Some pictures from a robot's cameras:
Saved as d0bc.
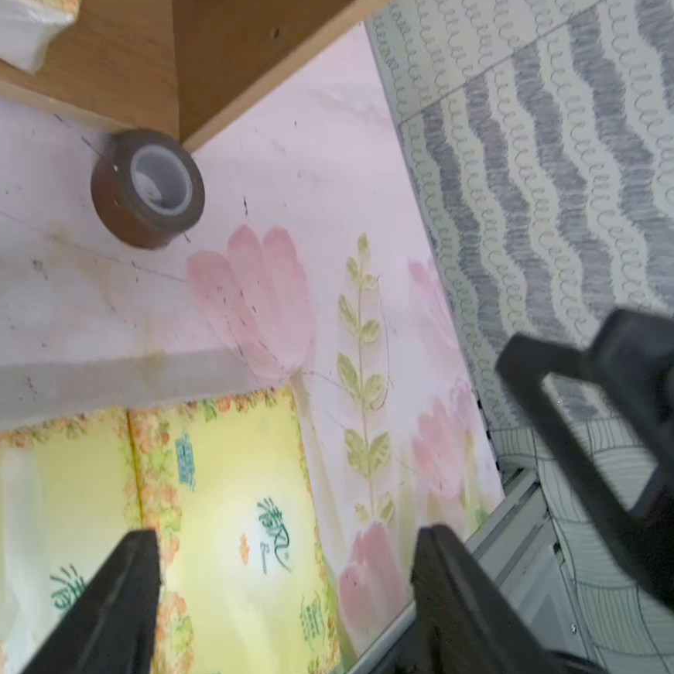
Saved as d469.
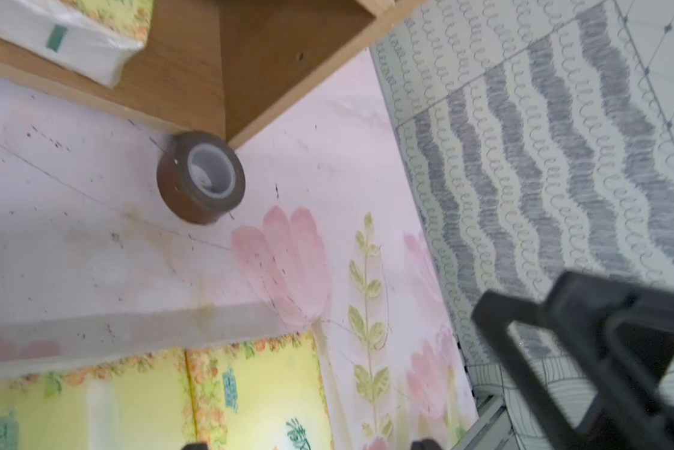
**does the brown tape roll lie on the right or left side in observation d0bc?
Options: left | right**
left

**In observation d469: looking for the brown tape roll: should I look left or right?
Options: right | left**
left

